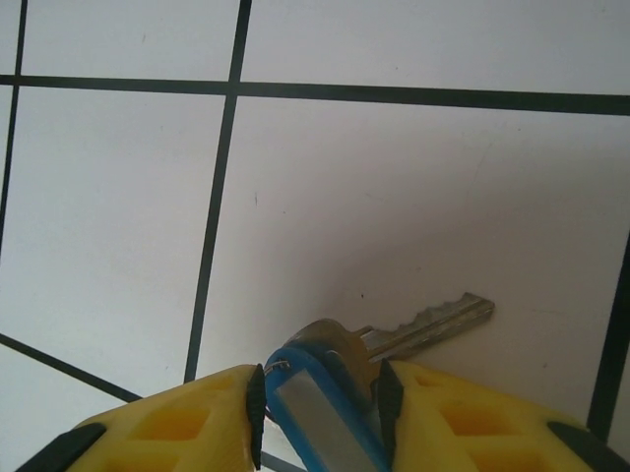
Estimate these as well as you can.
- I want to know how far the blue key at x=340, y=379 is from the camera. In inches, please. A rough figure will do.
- 3 inches
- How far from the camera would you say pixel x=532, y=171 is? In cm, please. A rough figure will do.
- 8 centimeters
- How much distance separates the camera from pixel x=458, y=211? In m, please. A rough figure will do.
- 0.09 meters
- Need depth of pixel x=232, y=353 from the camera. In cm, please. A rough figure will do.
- 11 centimeters
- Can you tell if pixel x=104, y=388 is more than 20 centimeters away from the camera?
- Nope
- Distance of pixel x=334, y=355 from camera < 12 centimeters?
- Yep
